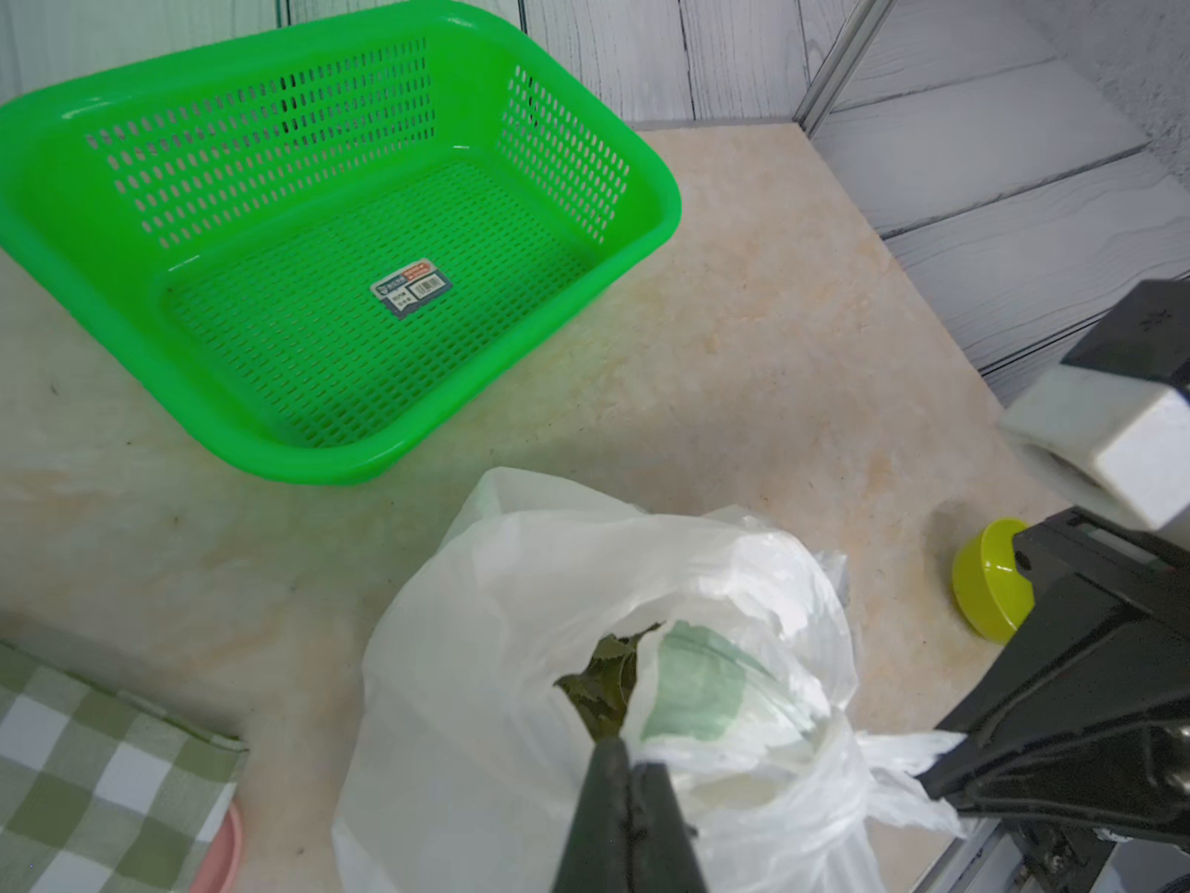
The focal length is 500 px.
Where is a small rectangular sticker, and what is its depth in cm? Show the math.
Position in the image: (418, 283)
Edge pixels: (384, 304), (439, 270)
Size in the image = √((439 − 384)² + (304 − 270)²) = 65 px
Real size ≈ 5.2 cm
Distance from the camera = focal length × real size ÷ size in the image = 500 × 5.2 ÷ 65 = 40.0 cm
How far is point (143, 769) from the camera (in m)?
0.231
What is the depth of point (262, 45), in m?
0.313
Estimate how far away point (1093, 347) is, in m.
0.120
